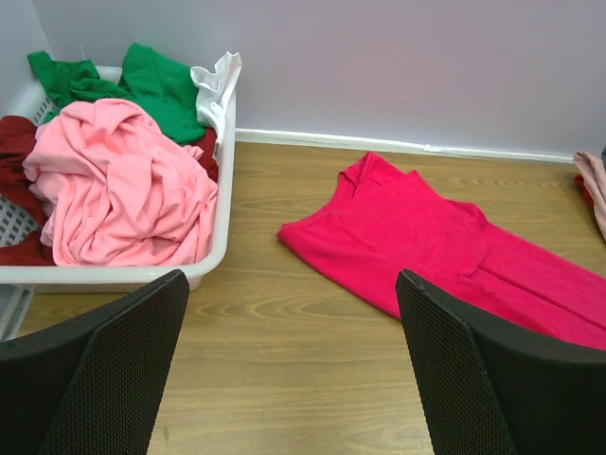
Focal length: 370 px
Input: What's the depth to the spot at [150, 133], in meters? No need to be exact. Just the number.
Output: 0.42
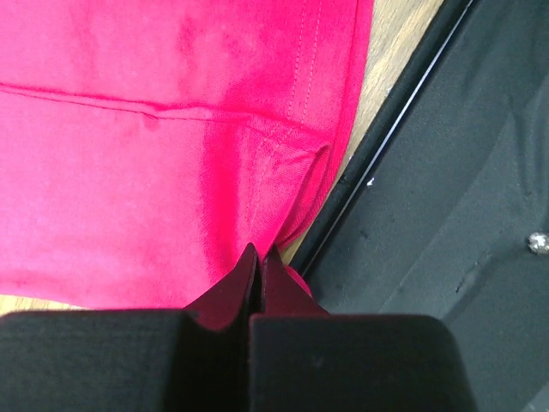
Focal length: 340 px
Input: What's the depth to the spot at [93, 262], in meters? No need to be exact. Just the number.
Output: 0.17
